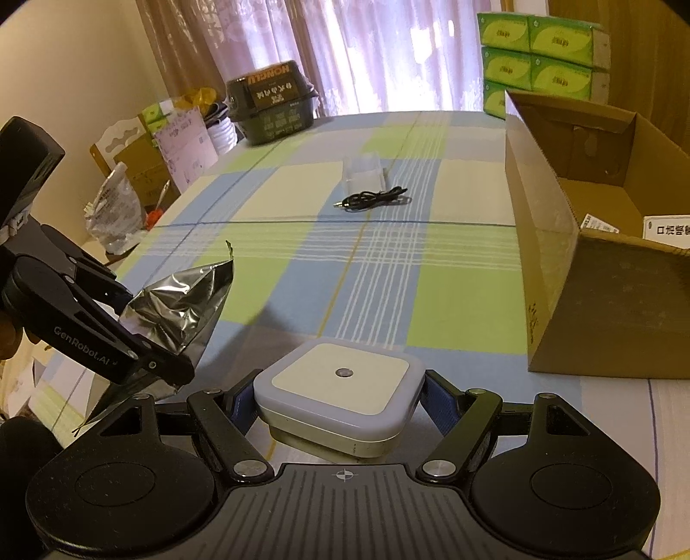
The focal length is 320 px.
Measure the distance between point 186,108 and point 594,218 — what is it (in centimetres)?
166.9

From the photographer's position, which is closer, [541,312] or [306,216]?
[541,312]

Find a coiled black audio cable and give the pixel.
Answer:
(371, 199)

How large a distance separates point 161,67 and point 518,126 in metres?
2.090

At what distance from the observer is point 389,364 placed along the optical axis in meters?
0.128

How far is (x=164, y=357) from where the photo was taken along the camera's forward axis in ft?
0.582

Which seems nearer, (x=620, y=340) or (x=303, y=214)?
(x=620, y=340)

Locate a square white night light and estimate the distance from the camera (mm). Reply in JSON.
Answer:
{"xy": [341, 388], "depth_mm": 113}

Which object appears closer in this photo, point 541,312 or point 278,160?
point 541,312

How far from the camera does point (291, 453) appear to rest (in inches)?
7.83

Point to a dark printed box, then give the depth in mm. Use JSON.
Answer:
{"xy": [272, 108], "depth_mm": 604}

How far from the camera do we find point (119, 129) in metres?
1.127

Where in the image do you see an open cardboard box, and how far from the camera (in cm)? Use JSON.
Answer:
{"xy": [604, 280], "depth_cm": 13.3}

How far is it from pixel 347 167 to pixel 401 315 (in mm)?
317

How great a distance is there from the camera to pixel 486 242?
1.049 ft

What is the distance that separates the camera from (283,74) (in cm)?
57.2

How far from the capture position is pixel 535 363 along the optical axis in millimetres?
204

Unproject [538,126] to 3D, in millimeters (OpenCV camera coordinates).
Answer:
(267, -235, 336)

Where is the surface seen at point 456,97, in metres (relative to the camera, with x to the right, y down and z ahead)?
(0.541, -0.963, 1.258)

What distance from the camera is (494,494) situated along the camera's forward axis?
0.151 ft

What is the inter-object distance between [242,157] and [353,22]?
109.8 centimetres

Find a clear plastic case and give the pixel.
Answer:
[362,170]
